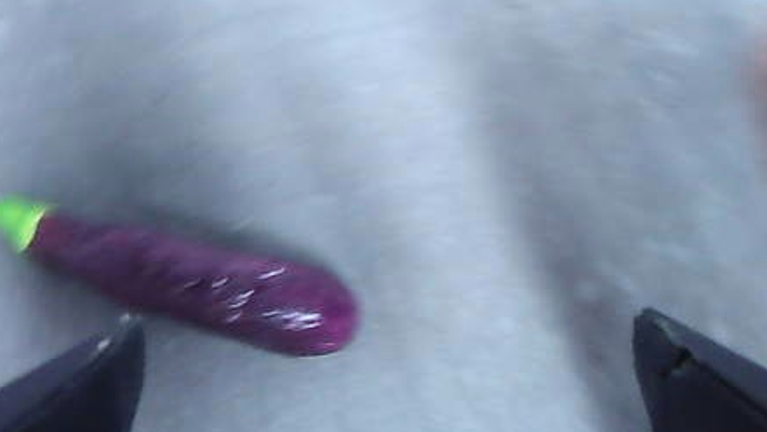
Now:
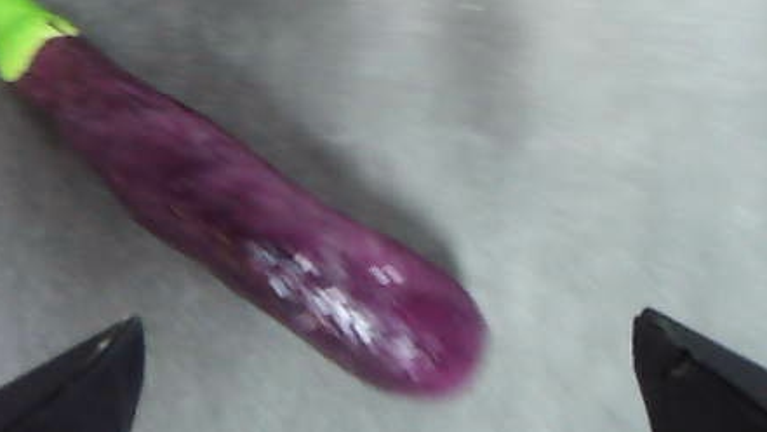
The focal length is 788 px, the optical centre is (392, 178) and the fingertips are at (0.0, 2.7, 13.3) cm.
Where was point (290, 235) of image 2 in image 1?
[208, 271]
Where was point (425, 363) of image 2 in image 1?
[315, 321]
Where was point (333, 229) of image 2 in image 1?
[234, 260]
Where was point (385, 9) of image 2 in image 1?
[241, 145]
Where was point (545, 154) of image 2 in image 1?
[372, 194]
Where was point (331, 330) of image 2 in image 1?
[247, 317]
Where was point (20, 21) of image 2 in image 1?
[21, 217]
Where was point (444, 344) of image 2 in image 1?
[323, 305]
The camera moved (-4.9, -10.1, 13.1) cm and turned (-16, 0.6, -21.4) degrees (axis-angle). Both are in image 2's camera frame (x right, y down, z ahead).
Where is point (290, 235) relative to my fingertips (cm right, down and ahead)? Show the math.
In image 1: (208, 271)
Lens distortion: small
Corrected for the turn = (208, 271) rotated by (16, -0.6, 21.4) degrees = (216, -23)
Shift in y = -23 − 235 = -258 px
Pixels from centre = -23 − 178 = -201 px
Depth = (focal length × move down − pixels from centre × move ahead) / shift = (788 × (-10.1) − (-201) × 13.1) / (-258) = (-7958.8 − (-2633.1)) / (-258) = -5325.7 / (-258) = 20.6 cm
Right of the camera = (x − centre x) × depth / focal length = (290 − 392) × 20.6 / 788 = -2.7 cm
Down from the camera = (y − centre y) × depth / focal length = (235 − 178) × 20.6 / 788 = 1.5 cm
From the fingertips = (right, down, depth) − fingertips = (-2.7, 1.5, 20.6) − (0.0, 2.7, 13.3) = (-2.7, -1.2, 7.3) cm
Would the fingertips close on that exact spot? no
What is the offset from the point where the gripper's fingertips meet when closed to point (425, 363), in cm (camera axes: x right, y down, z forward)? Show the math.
In image 1: (315, 321)
Lens distortion: small
Corrected for the turn = (315, 321) rotated by (16, -0.6, 21.4) degrees = (301, 65)
Shift in y = 65 − 363 = -298 px
Pixels from centre = 65 − 178 = -113 px
Depth = (focal length × move down − pixels from centre × move ahead) / shift = (788 × (-10.1) − (-113) × 13.1) / (-298) = (-7958.8 − (-1480.3)) / (-298) = -6478.5 / (-298) = 21.7 cm
Right of the camera = (x − centre x) × depth / focal length = (425 − 392) × 21.7 / 788 = 0.9 cm
Down from the camera = (y − centre y) × depth / focal length = (363 − 178) × 21.7 / 788 = 5.1 cm
From the fingertips = (right, down, depth) − fingertips = (0.9, 5.1, 21.7) − (0.0, 2.7, 13.3) = (0.9, 2.4, 8.4) cm
Would the fingertips close on that exact spot? no
